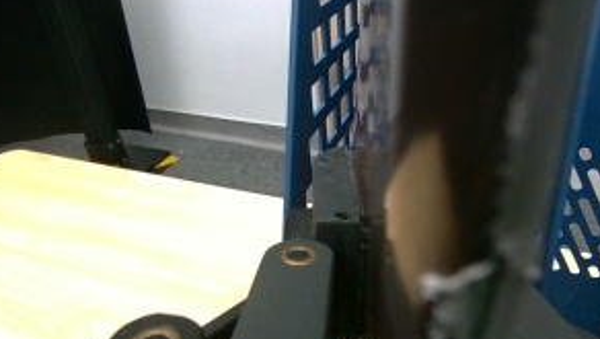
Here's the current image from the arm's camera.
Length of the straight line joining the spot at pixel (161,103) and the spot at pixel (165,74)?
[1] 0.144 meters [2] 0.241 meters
[1]
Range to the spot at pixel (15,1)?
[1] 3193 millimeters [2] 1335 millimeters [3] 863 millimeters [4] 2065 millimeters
[2]
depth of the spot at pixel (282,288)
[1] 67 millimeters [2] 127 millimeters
[1]
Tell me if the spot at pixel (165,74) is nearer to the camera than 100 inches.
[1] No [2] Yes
[2]
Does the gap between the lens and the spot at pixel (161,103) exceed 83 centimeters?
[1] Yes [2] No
[1]
